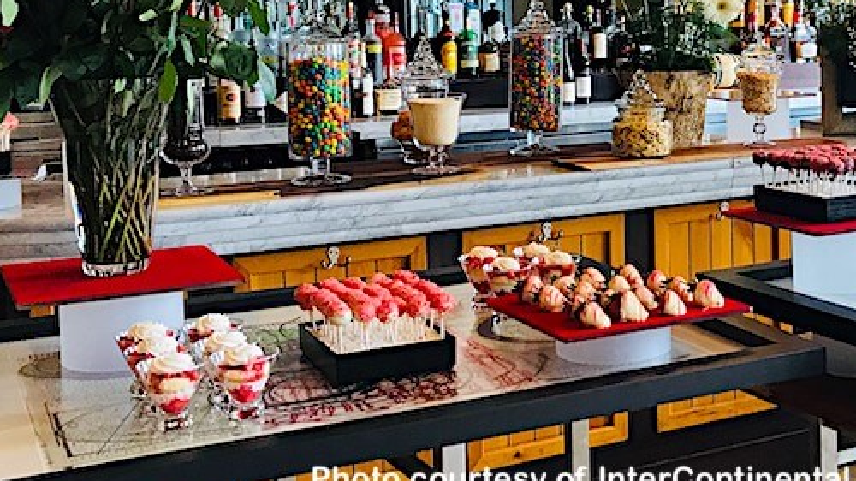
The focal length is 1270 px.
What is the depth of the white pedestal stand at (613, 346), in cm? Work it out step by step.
Edges: (556, 355), (671, 338)
Actual size ~ 17.7 cm
Size in pixels = sqrt((671 - 556)**2 + (355 - 338)**2) = 116 px
Distance = focal length * actual size / size in pixels = 1270 * 17.7 / 116 = 193.8 cm
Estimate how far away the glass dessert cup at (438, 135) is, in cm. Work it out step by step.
Edges: (435, 96), (435, 175)
Actual size ~ 21.1 cm
Size in pixels = 175 - 96 = 79 px
Distance = focal length * actual size / size in pixels = 1270 * 21.1 / 79 = 339.2 cm
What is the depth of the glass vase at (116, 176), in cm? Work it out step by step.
Edges: (108, 79), (119, 275)
Actual size ~ 30.1 cm
Size in pixels = sqrt((119 - 108)**2 + (275 - 79)**2) = 196 px
Distance = focal length * actual size / size in pixels = 1270 * 30.1 / 196 = 195.0 cm
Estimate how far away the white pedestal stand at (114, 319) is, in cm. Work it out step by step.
Edges: (58, 339), (183, 324)
Actual size ~ 18.9 cm
Size in pixels = sqrt((183 - 58)**2 + (339 - 324)**2) = 126 px
Distance = focal length * actual size / size in pixels = 1270 * 18.9 / 126 = 190.5 cm
